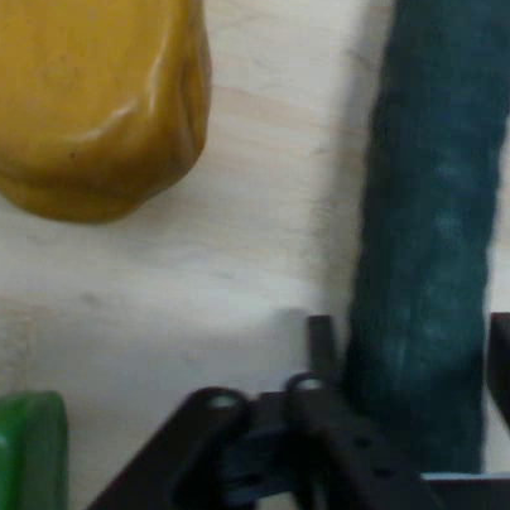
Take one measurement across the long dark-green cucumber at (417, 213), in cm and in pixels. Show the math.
Real size ≈ 3.0 cm
Endpoints: (362, 208), (494, 220)
Apparent size = √((494 - 362)² + (220 - 208)²) = 133 px
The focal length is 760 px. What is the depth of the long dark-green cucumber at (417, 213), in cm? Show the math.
Depth = focal length × real size / apparent size = 760 × 3.0 / 133 = 17.1 cm
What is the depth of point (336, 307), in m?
0.21
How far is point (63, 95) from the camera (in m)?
0.17
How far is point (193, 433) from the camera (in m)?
0.13
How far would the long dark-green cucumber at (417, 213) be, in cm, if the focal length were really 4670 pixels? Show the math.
Depth = focal length × real size / apparent size = 4670 × 3.0 / 133 = 105.3 cm
